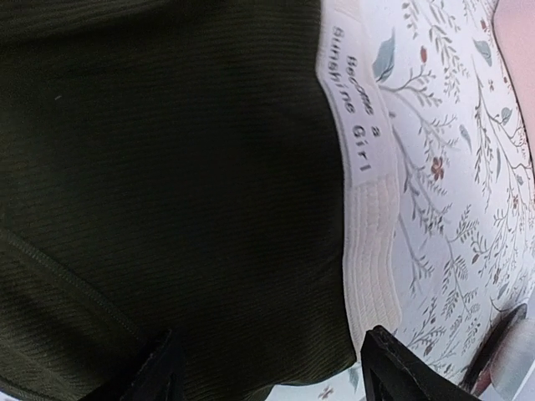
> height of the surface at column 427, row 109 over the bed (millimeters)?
About 0 millimetres.
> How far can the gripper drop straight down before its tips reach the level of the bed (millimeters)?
About 16 millimetres.
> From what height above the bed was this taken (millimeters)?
About 91 millimetres.
